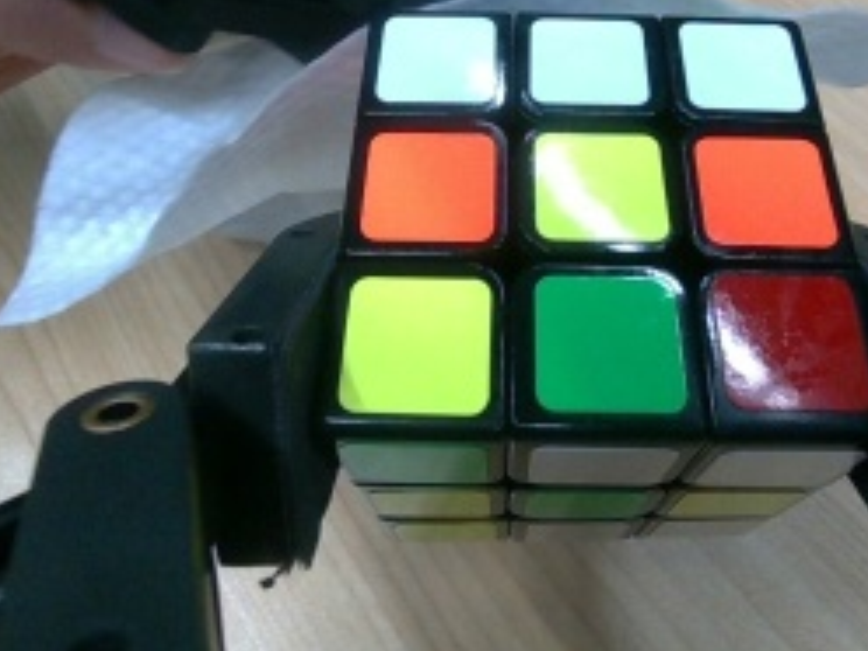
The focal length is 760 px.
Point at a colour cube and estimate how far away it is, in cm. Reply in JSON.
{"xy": [603, 383], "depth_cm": 6.6}
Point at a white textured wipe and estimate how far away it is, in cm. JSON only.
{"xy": [201, 148], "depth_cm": 12.9}
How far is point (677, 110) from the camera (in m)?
0.079
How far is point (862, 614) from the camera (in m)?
0.159
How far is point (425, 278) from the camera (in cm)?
7.0
